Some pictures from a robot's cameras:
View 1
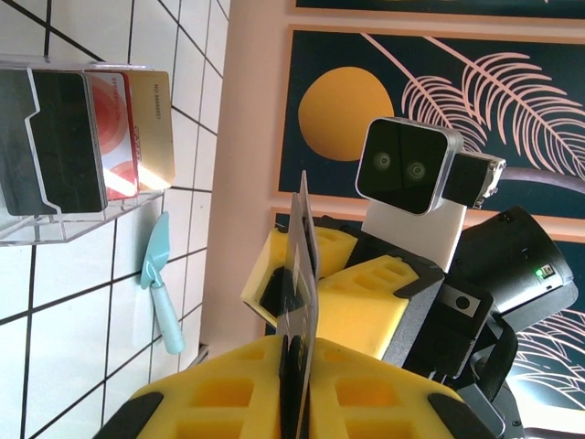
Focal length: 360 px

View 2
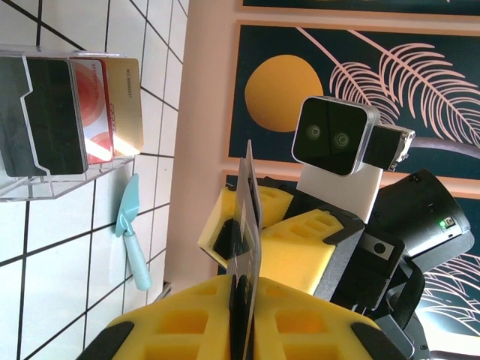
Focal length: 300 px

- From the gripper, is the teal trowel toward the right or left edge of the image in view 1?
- left
